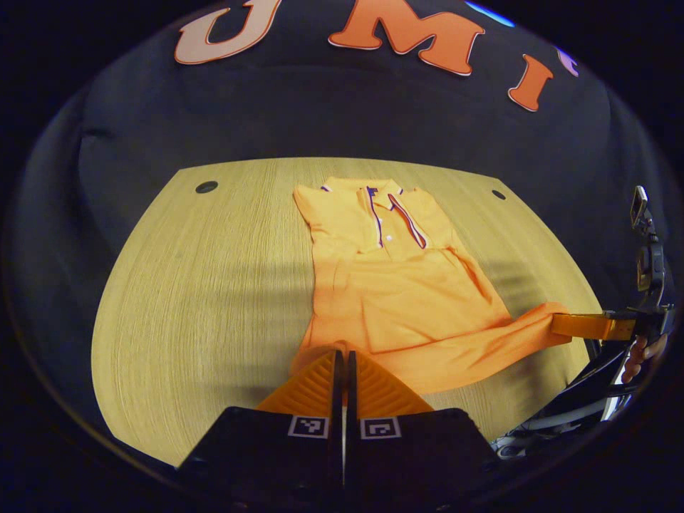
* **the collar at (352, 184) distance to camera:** 47.8 centimetres
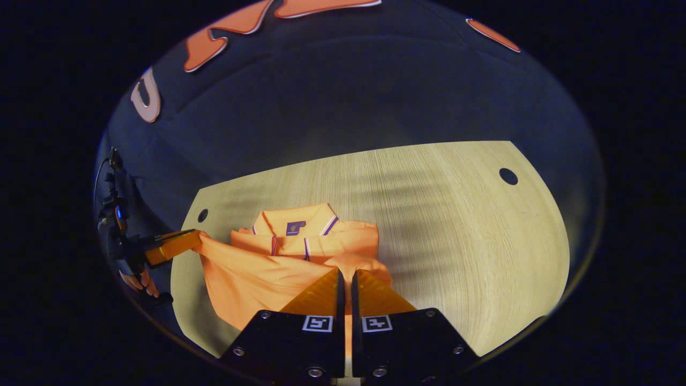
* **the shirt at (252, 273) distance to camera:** 20.5 centimetres
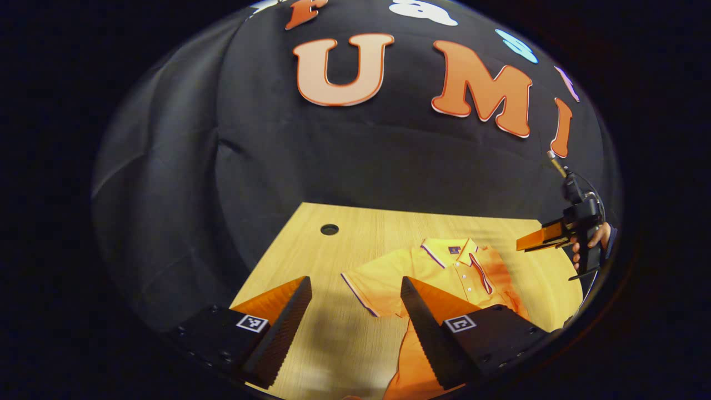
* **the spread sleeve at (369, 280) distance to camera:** 35.6 centimetres
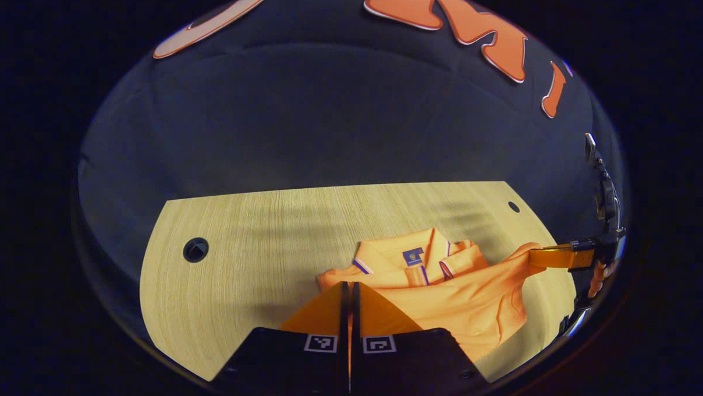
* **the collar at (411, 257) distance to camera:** 27.5 centimetres
